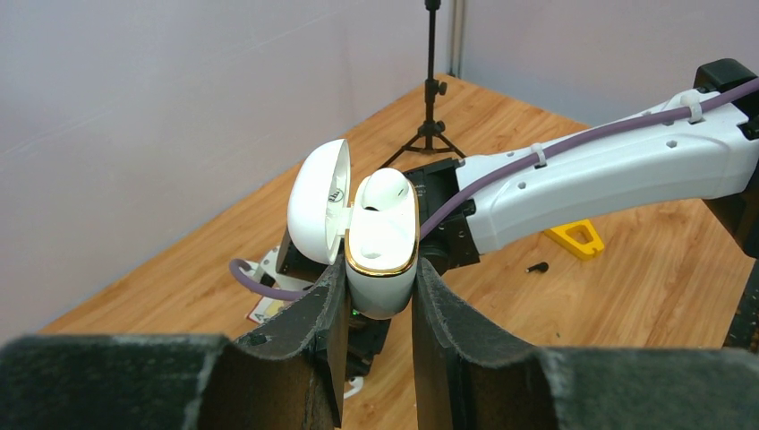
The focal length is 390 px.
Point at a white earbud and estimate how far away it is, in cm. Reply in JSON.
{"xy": [386, 192], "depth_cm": 12.9}
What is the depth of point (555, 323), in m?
0.51
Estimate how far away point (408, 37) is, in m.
0.83
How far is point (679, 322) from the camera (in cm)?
49.5
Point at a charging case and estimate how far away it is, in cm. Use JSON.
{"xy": [378, 230], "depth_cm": 11.9}
